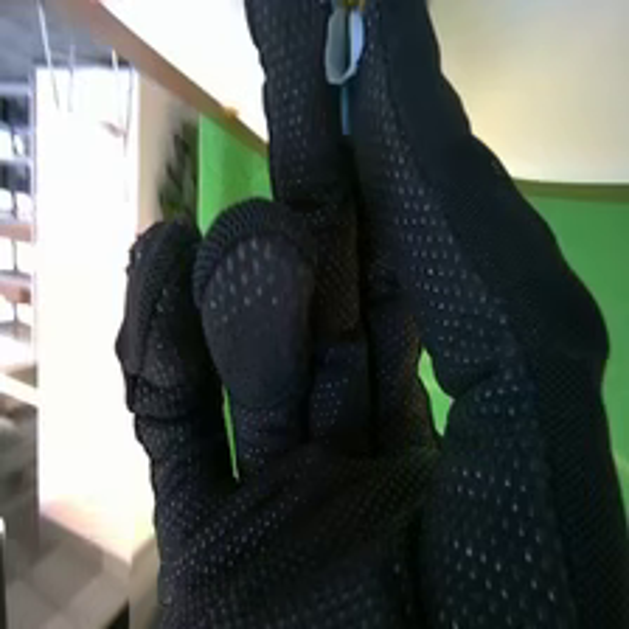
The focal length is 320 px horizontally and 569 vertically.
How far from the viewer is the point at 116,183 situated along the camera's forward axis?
2449 mm

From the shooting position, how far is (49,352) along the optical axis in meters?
2.591

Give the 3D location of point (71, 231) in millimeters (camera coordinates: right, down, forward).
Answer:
(-1979, -365, 2530)

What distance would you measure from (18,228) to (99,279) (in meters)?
0.922

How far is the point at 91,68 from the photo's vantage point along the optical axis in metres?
2.468

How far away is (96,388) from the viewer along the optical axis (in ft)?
8.261

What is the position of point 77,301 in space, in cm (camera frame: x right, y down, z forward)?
(-193.5, -4.7, 253.2)

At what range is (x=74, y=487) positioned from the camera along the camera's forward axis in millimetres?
2588

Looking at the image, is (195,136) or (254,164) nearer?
(254,164)

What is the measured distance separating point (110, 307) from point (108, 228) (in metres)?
0.347

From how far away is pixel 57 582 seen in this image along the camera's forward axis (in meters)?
2.433

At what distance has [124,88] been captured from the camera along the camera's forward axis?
2.415 meters

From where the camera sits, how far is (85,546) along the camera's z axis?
8.628 feet

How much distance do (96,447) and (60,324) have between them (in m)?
0.646

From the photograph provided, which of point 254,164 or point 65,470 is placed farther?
point 65,470

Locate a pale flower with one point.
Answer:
(335, 54)

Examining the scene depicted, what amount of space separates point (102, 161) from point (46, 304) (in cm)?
84.1
